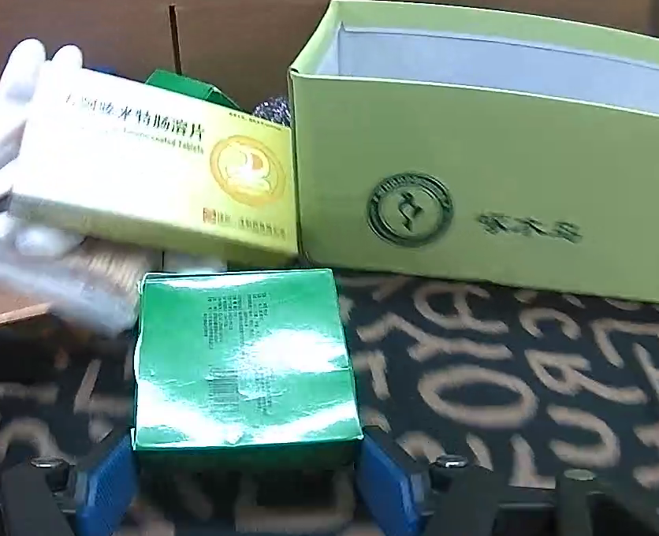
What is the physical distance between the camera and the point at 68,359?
20.1 cm

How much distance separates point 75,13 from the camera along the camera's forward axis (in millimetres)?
335

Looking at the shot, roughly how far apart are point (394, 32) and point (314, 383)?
0.268 metres

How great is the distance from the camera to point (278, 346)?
0.142 meters

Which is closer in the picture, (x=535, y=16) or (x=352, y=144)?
(x=352, y=144)

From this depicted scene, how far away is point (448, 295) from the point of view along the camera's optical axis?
243 millimetres

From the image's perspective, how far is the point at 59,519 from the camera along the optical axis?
71 millimetres

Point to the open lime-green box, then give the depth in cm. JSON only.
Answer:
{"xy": [568, 188], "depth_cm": 21.9}

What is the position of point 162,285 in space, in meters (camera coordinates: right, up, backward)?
(-0.044, -0.005, -0.151)

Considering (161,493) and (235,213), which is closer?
(161,493)

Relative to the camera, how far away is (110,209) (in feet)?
0.667

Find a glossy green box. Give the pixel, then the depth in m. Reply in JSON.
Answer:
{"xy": [245, 370], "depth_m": 0.136}

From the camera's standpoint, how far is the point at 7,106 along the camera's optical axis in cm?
28.3

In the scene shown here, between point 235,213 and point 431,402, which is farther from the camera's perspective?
point 235,213

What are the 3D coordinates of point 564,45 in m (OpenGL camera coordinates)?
(0.148, 0.136, -0.325)

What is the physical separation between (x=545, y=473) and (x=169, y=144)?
18.5 centimetres

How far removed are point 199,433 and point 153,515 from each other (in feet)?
0.157

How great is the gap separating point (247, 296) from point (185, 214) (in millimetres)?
80

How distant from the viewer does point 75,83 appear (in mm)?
211
